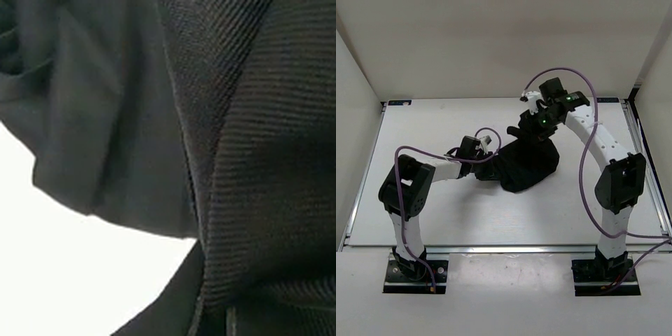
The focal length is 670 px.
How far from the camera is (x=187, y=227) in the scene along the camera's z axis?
0.313 m

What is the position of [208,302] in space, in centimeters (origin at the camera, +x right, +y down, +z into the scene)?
(0.6, 2.1, 10.5)

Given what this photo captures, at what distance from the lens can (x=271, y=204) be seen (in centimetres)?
10.5

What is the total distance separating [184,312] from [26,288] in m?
0.284

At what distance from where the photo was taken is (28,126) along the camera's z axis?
31.2cm

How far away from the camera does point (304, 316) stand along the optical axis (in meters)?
0.102

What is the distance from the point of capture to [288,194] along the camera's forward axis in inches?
4.12

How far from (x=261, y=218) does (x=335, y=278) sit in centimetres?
1.5

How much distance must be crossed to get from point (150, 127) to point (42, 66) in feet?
0.173

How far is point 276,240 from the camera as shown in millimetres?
105

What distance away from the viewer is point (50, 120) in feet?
0.983

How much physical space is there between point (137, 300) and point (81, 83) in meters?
0.124

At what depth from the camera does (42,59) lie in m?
0.298

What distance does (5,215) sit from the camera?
0.358 meters

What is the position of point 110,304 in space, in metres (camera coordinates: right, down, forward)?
(-0.029, 0.072, 0.359)

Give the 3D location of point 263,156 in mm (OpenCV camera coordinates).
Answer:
(15, -2, 106)
